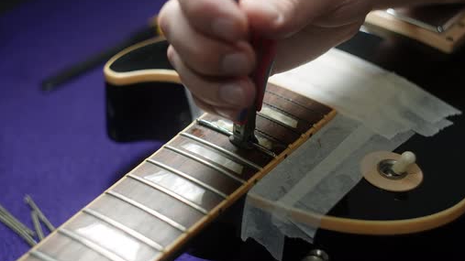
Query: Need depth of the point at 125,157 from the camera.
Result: 24.5 inches.
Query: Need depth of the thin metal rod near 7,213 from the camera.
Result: 22.0 inches.
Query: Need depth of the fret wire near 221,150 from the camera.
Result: 17.4 inches.
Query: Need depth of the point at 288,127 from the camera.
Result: 18.2 inches.
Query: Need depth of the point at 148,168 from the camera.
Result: 17.1 inches.
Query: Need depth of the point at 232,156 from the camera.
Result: 17.3 inches.
